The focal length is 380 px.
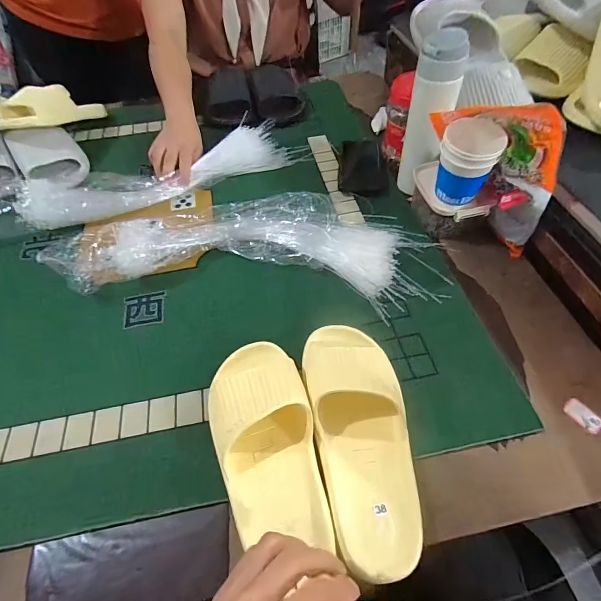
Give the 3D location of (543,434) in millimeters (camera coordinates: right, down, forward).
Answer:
(255, 141, 398)

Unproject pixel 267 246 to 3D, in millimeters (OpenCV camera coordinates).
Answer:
(-48, -78, 554)

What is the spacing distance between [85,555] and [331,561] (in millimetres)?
238

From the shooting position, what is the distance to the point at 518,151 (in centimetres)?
47.7

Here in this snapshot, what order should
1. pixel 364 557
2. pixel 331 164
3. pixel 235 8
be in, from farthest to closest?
pixel 235 8 → pixel 331 164 → pixel 364 557

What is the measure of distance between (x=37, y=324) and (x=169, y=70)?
21.70 inches

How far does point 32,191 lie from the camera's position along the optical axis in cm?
60.5

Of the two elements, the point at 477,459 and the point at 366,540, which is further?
the point at 477,459

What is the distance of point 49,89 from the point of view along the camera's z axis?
31.84 inches

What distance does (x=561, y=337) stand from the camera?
0.472 meters

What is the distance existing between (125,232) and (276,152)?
0.342m

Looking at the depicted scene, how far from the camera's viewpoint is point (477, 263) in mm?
539

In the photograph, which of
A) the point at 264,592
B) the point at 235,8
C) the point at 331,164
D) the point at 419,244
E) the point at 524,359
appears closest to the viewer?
the point at 264,592

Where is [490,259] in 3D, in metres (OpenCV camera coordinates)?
(0.273, -0.059, 0.545)

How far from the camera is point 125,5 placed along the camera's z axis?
3.423 ft

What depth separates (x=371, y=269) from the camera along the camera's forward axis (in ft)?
1.690

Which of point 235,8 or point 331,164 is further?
point 235,8

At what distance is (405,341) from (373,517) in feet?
0.670

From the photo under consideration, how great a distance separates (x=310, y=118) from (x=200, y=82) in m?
0.437

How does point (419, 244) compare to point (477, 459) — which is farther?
point (419, 244)

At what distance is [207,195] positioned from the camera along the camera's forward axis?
0.687m

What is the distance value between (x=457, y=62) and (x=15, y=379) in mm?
804

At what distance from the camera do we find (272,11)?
37.81 inches
